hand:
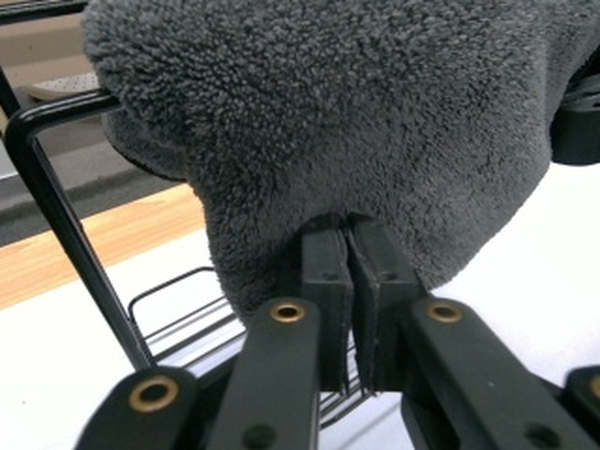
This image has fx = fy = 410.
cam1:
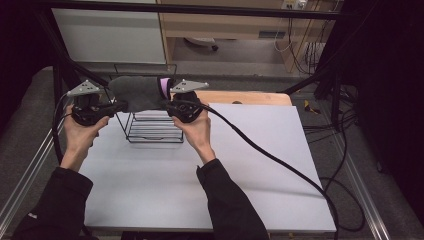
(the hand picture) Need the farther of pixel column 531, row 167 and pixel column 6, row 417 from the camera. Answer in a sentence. Ranking pixel column 531, row 167 and pixel column 6, row 417 by depth, the farther comes out as pixel column 6, row 417.
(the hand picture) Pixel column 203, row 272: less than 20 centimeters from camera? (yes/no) No
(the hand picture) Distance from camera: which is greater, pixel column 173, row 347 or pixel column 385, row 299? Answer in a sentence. Comparing pixel column 385, row 299 and pixel column 173, row 347, the more distant object is pixel column 173, row 347.
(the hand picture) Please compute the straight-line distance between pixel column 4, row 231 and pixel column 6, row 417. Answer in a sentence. The segment joining pixel column 4, row 231 and pixel column 6, row 417 has a length of 113.4 centimeters.
